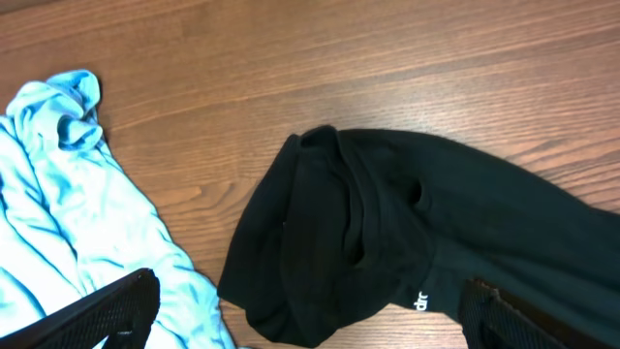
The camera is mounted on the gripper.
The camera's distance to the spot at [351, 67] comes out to 33.2cm.
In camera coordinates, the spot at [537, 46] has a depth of 30.4cm.
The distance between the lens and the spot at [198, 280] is 34.9cm.
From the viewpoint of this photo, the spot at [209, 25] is 35.8cm away.
